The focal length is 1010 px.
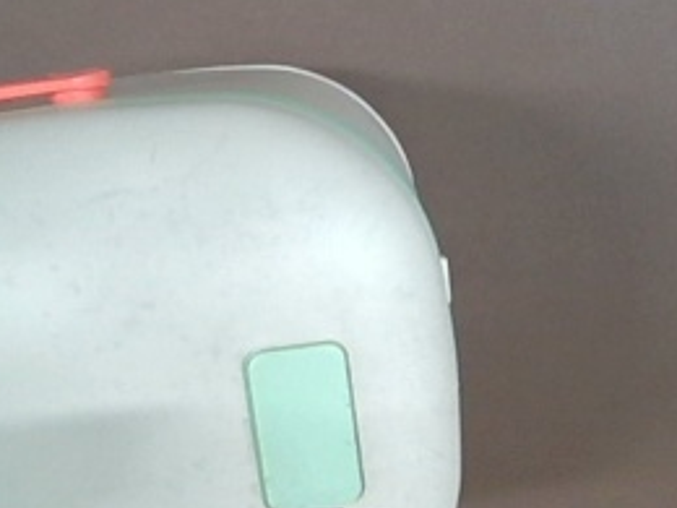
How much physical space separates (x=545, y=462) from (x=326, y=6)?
0.222 m

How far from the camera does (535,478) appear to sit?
453 mm

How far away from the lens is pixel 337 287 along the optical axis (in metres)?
0.244

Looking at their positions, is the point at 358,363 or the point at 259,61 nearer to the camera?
the point at 358,363

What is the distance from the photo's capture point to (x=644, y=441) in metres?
0.446

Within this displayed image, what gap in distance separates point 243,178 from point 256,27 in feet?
0.593

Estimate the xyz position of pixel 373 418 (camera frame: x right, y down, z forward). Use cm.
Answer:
(0.9, 4.1, 25.4)

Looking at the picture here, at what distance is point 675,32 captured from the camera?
398 mm

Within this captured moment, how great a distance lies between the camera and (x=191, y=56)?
0.408 metres

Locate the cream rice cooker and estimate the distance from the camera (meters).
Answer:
(69,407), 0.251 meters

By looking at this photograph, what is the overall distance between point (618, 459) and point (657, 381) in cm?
4.1

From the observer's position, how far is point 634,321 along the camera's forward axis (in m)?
0.431

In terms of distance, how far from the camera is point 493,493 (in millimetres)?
456

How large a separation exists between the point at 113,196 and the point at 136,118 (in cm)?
2.0

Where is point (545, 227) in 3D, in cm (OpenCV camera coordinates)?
(8.8, -1.1, 42.2)

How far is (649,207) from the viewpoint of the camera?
0.418 metres

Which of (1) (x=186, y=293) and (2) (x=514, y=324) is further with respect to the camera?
(2) (x=514, y=324)

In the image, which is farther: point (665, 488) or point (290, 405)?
point (665, 488)
